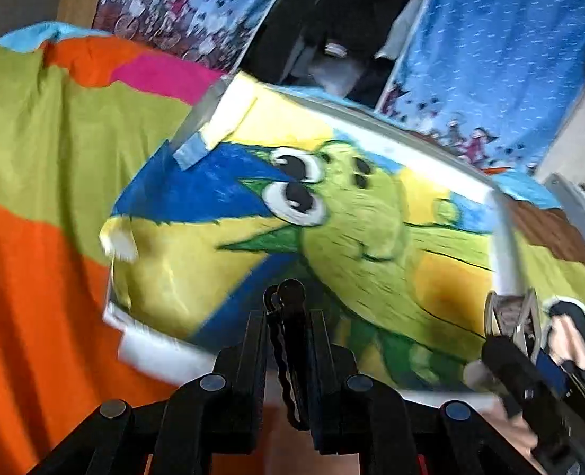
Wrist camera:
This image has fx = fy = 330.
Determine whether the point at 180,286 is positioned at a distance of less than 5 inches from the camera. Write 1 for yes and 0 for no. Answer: 0
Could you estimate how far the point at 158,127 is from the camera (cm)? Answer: 29.4 centimetres
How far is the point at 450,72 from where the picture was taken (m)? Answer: 0.837 metres
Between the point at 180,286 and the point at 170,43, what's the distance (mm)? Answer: 978 millimetres
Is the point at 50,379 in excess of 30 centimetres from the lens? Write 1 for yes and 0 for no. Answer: 0
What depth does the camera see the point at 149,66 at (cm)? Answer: 36.4 centimetres
